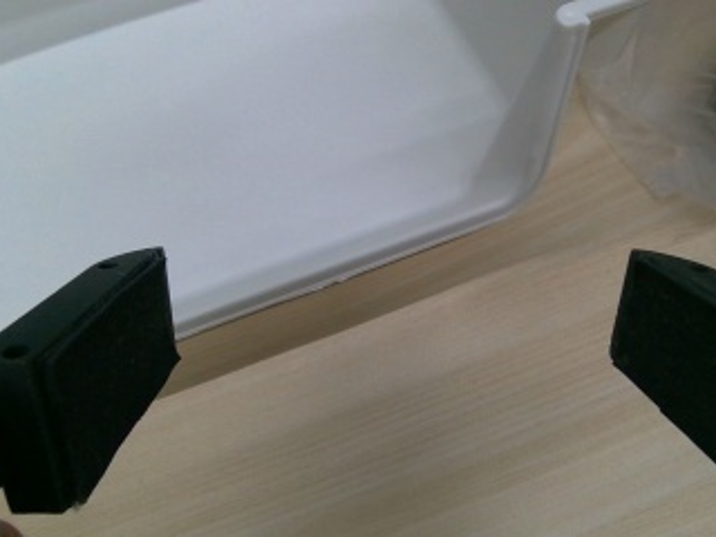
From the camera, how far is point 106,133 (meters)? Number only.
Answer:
0.215
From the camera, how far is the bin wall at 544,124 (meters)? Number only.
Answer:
0.139
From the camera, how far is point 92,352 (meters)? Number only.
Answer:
0.070
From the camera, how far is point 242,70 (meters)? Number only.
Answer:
0.225
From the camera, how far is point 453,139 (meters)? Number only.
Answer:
0.202
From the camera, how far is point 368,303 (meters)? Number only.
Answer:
0.176
